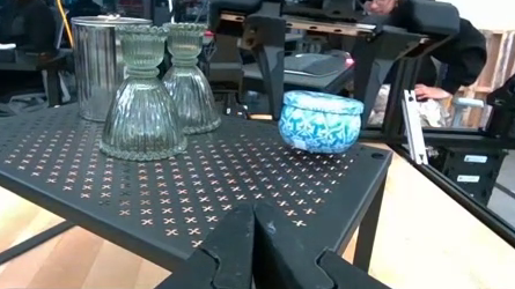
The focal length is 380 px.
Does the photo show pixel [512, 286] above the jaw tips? No.
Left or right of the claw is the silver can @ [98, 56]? Easy: left.
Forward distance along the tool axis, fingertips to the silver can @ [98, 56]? 0.253 m more.
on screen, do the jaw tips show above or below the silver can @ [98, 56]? The jaw tips appear below the silver can @ [98, 56] in the picture.
